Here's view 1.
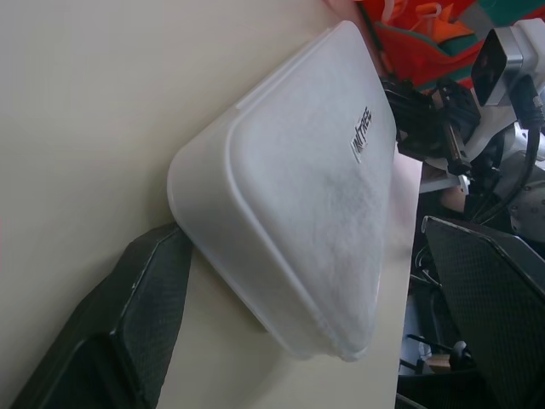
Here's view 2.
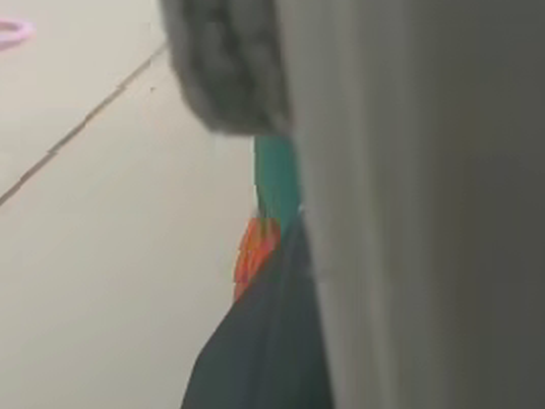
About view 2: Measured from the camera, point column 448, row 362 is 5.3 cm away.
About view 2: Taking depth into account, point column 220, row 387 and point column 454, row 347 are 2.2 cm apart.
